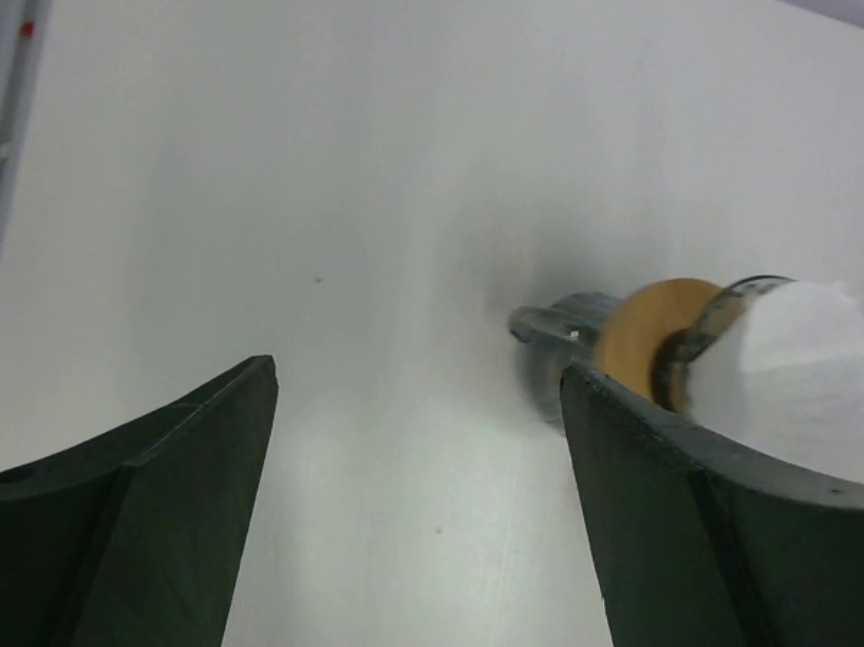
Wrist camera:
How far to the left or right of where the gripper is pointing is the white filter located at column 780, row 382? In centimeters, please. A rough figure will do.

Right: 20 cm

Teleop check — nudging the hand 10 cm forward, would it still be short of the white filter located at column 780, row 382? (Y/N)

N

